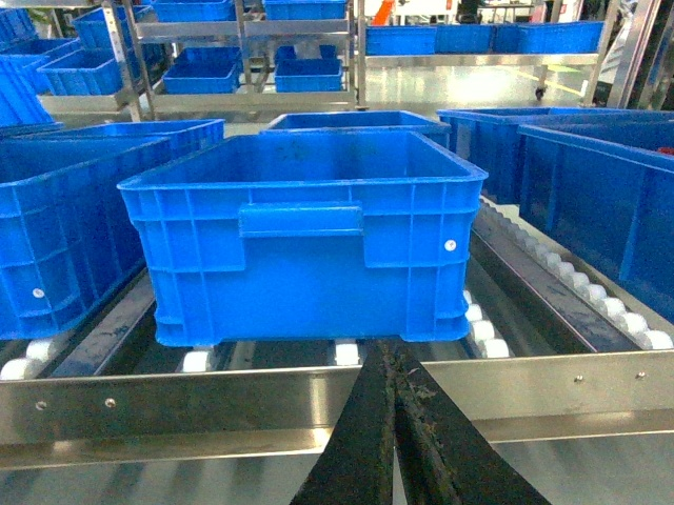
### Along the viewing direction, how far away is the spot at 248,382? No need to be exact. Say it as you would aloud.
thirty-seven centimetres

### Tell me the distance between the spot at 248,382 and the spot at 237,267. No need to be exact. Say it as you would aloud.
ten centimetres

### please estimate depth for the spot at 116,365
No need to be exact. Say it as you would aloud.
forty-one centimetres

### Estimate the distance between the camera and the spot at 104,288. No need to be exact. Say it as you would aloud.
fifty-two centimetres

### If I'm looking through this camera, how far away is the spot at 605,263? No need to be exact. Say it as you would aloud.
fifty-five centimetres

### Need depth of the spot at 115,257 from the camera. No need to be exact. Say it as you would aloud.
fifty-four centimetres

### From the spot at 104,288, how far is the spot at 75,320? No need to be exact. Say it as you would aloud.
seven centimetres

